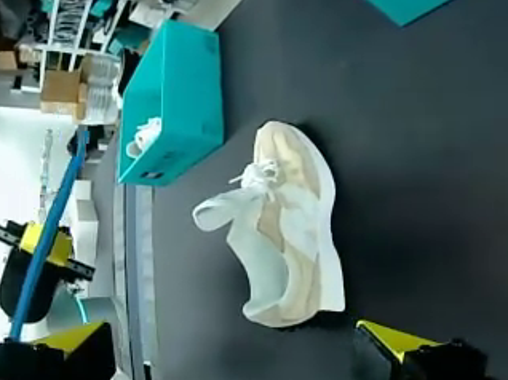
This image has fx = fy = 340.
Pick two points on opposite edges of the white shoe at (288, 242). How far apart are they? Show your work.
Real span ≈ 20.3 cm
Opposite edges: (247, 166), (323, 308)
Apparent span = √((323 − 247)² + (308 − 166)²) = 161 px
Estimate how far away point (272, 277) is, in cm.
40.0
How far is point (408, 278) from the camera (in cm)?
32.6
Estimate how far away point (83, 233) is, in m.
2.067
